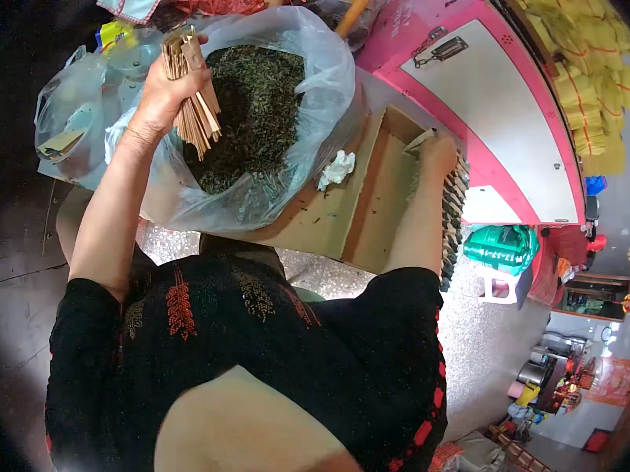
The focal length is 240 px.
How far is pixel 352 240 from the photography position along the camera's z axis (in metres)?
0.475

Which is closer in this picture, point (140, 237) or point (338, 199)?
point (338, 199)

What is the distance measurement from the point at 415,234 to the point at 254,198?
0.817 ft

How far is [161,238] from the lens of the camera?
0.806 meters

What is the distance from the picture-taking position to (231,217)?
342mm

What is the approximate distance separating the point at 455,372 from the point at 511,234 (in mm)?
1223

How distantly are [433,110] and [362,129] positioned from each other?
11.45 inches

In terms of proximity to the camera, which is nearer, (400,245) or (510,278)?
(400,245)

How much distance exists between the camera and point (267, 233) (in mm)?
429

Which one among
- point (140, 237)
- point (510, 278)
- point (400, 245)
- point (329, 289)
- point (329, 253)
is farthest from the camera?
point (510, 278)

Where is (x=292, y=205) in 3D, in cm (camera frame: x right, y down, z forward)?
(-4.2, -5.5, 43.8)

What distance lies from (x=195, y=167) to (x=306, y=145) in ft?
0.573

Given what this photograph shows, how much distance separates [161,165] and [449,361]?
208.3 cm

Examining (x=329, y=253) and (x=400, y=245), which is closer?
(x=400, y=245)

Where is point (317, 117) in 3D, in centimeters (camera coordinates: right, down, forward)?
(0.3, -18.5, 34.5)

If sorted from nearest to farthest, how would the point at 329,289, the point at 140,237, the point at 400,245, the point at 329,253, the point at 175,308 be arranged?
the point at 175,308 → the point at 400,245 → the point at 329,253 → the point at 140,237 → the point at 329,289

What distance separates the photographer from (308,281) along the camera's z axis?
3.409ft

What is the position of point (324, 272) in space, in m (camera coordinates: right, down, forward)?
(0.041, 0.162, 1.066)

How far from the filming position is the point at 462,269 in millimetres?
1455

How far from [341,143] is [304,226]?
16.7cm

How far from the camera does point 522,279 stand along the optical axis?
1.217 m

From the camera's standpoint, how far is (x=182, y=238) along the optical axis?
840 mm

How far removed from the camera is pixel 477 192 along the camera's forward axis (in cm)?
92.2
